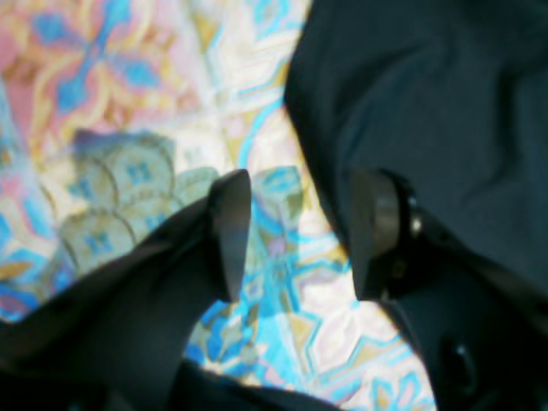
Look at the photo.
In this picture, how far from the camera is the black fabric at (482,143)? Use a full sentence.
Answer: The black fabric at (482,143) lies at roughly 0.187 metres from the camera.
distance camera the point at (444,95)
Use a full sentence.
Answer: In camera coordinates, the point at (444,95) has a depth of 0.183 metres.
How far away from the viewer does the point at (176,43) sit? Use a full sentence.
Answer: Along the camera's viewing axis, the point at (176,43) is 0.165 metres out.
